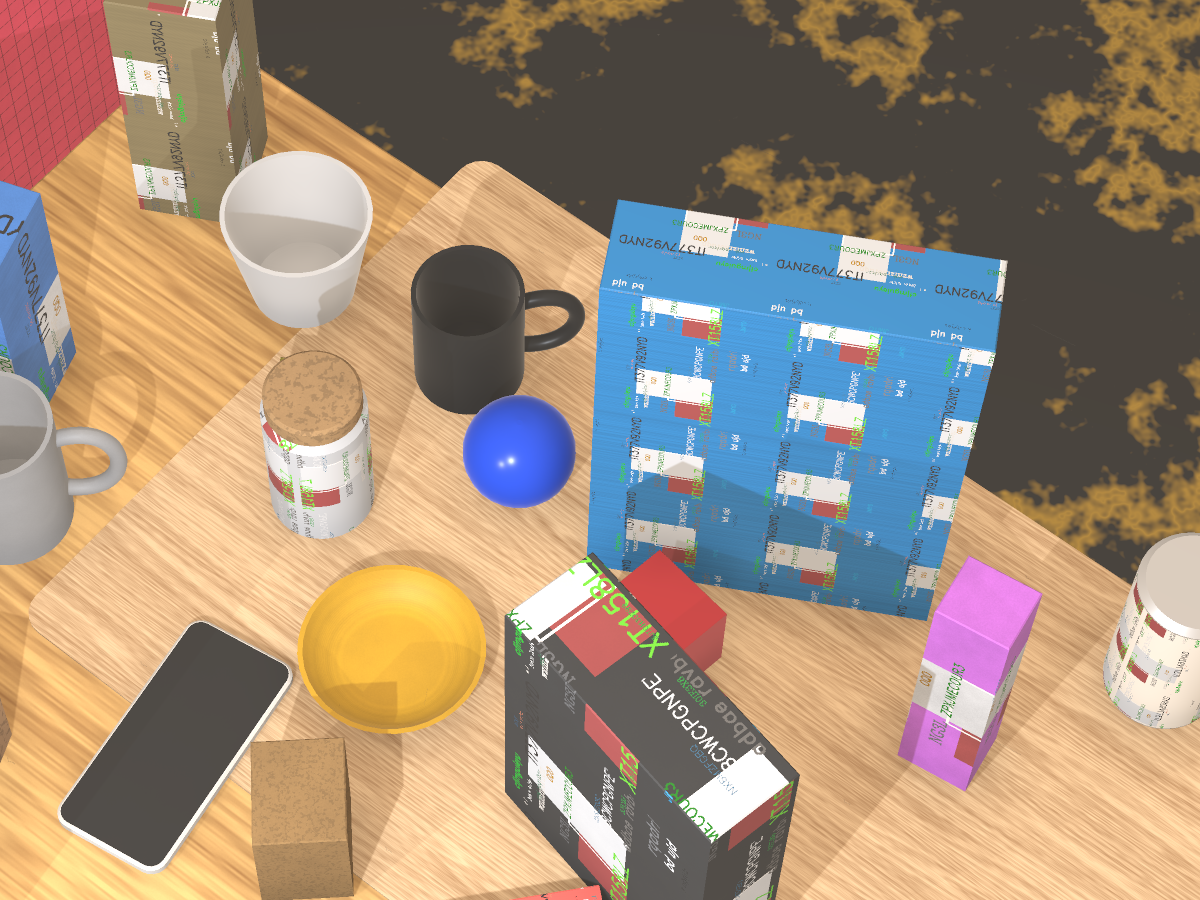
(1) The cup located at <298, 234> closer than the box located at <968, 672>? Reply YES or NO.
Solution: NO
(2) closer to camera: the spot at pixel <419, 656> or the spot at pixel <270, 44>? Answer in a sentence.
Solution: Between the spot at pixel <419, 656> and the spot at pixel <270, 44>, the one more in the foreground is the spot at pixel <419, 656>.
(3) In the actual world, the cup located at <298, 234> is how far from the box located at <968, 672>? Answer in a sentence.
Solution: In the real scene, the cup located at <298, 234> and the box located at <968, 672> are separated by 54 centimetres, point to point.
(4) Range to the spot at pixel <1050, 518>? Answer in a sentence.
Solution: The distance from the camera to the spot at pixel <1050, 518> comes out to 257 centimetres.
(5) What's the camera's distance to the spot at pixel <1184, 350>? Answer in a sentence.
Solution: The picture puts the spot at pixel <1184, 350> at a depth of 265 centimetres.
